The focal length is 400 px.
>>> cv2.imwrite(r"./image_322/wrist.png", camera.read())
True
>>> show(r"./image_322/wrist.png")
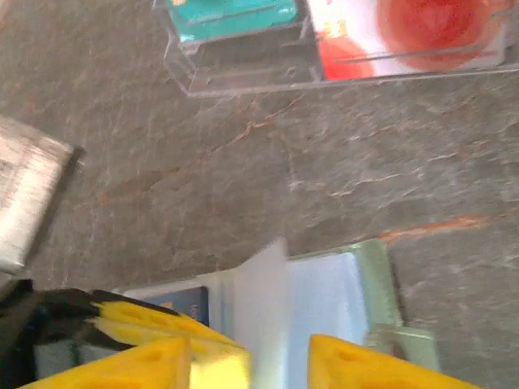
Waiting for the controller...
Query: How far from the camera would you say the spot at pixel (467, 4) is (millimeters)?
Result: 176 millimeters
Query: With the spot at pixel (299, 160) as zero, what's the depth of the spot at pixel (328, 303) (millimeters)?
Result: -43 millimeters
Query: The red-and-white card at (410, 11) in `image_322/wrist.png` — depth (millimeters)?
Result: 187 millimeters
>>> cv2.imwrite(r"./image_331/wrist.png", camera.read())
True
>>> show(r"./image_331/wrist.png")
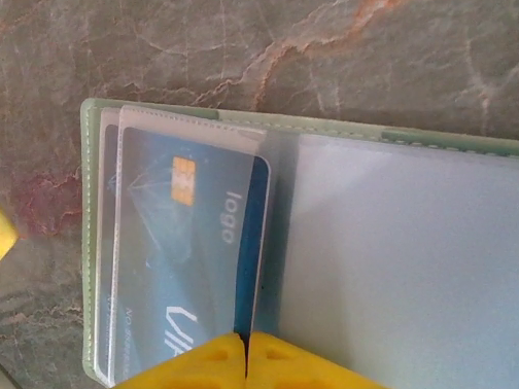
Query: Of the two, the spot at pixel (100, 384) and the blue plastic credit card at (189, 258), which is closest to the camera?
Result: the blue plastic credit card at (189, 258)
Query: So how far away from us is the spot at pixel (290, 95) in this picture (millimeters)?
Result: 94 millimeters
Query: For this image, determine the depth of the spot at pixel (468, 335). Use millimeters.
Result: 70 millimeters
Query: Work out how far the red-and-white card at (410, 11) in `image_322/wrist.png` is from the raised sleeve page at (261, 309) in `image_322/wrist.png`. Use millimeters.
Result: 155 millimeters
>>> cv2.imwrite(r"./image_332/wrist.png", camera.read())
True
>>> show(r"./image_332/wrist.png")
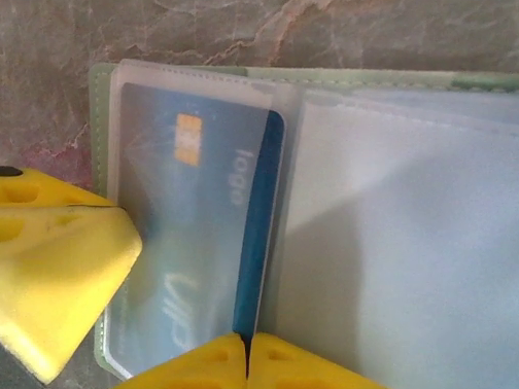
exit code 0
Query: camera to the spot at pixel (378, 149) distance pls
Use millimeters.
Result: 75 millimeters
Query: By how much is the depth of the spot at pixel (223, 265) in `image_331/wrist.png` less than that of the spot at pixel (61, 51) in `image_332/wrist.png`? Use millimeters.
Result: 52 millimeters
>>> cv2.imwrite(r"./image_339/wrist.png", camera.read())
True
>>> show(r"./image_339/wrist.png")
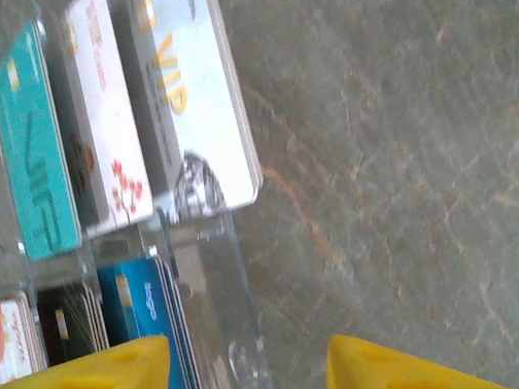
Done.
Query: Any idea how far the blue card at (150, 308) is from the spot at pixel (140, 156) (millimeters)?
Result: 51 millimeters
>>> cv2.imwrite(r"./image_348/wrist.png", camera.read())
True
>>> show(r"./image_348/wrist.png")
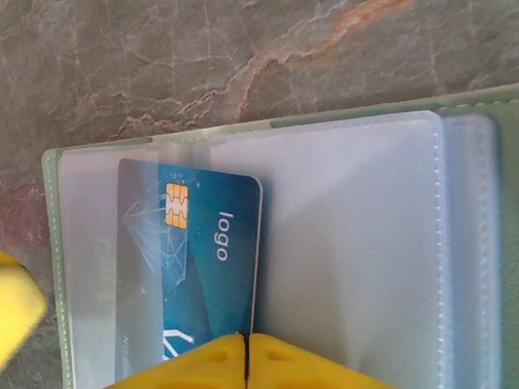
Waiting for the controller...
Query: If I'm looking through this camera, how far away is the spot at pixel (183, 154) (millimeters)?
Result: 109 millimeters
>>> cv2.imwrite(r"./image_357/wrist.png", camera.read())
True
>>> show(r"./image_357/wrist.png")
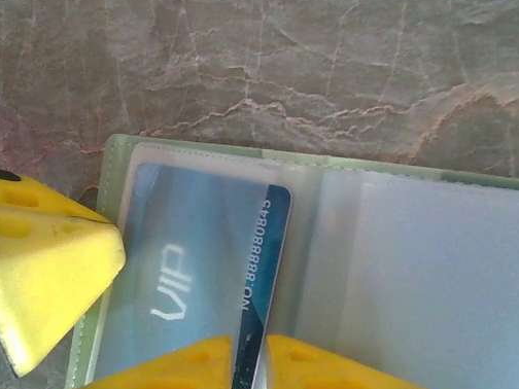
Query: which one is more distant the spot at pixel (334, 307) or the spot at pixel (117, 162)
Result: the spot at pixel (117, 162)
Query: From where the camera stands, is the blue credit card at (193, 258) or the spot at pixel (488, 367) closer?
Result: the spot at pixel (488, 367)
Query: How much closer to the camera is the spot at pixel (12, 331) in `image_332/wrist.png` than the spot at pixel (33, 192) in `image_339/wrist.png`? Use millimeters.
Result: 81 millimeters
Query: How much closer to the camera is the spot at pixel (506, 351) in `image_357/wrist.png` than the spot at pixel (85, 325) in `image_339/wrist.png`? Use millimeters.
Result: 62 millimeters
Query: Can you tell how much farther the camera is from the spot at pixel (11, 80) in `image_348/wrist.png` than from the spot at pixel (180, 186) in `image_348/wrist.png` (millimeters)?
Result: 81 millimeters
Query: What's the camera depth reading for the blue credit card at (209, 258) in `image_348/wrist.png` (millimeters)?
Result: 98 millimeters
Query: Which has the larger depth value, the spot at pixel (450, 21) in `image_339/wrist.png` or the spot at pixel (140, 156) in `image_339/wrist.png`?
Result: the spot at pixel (450, 21) in `image_339/wrist.png`
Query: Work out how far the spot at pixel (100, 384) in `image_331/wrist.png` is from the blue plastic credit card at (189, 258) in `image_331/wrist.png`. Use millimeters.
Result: 89 millimeters
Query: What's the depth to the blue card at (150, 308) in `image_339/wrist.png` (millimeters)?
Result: 133 millimeters
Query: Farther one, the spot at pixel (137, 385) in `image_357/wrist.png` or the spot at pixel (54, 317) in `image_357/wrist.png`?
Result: the spot at pixel (54, 317) in `image_357/wrist.png`
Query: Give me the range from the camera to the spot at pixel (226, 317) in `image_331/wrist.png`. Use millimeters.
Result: 100 millimeters
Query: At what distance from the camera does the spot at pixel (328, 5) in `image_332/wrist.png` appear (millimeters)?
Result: 82 millimeters
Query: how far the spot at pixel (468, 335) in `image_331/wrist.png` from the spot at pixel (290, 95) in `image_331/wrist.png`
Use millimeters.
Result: 61 millimeters
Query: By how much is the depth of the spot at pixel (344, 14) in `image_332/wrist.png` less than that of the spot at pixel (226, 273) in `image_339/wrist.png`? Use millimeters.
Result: 149 millimeters
